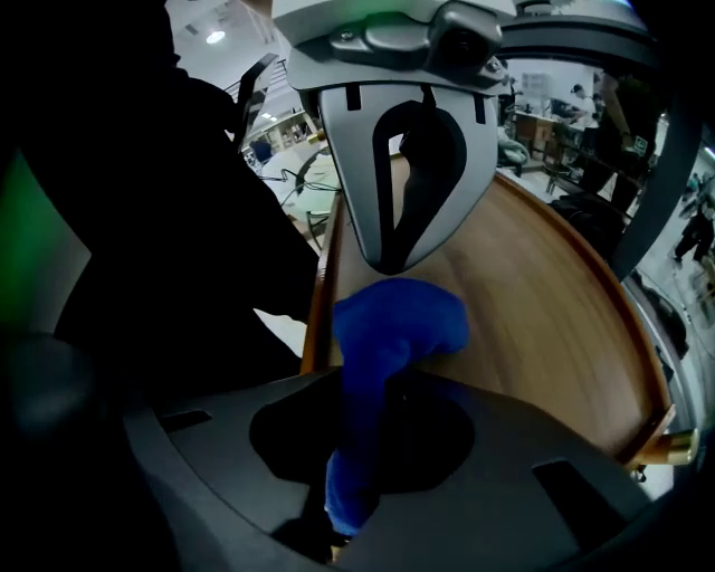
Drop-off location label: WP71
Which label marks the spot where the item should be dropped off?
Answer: The drop-off location is labelled WP71.
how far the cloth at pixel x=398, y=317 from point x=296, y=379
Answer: around 6.6 cm
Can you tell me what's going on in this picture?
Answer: A gripper with grey jaws is at a blue cloth on a wooden surface with a raised edge, in a busy indoor room with people in the background.
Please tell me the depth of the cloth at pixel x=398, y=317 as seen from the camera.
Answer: around 9.6 cm
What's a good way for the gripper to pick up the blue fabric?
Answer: Pinch a raised fold of the fabric gently and lift it slowly so it doesn't slip or snag.
